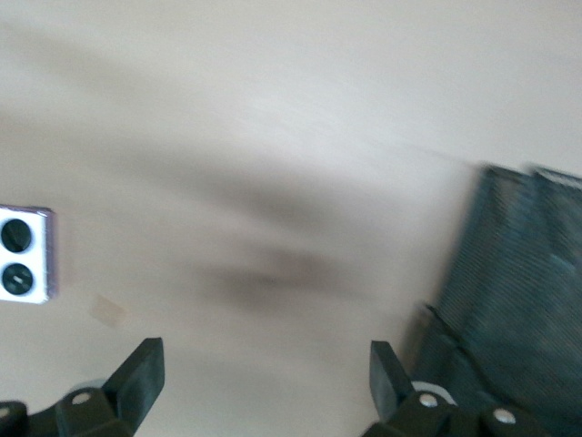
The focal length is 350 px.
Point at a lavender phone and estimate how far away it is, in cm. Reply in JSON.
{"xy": [23, 256], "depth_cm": 31.1}
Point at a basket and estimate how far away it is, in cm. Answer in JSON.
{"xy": [518, 291], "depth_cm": 21.1}
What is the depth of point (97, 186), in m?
0.31
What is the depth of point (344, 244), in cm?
31.6
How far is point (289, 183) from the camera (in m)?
0.31
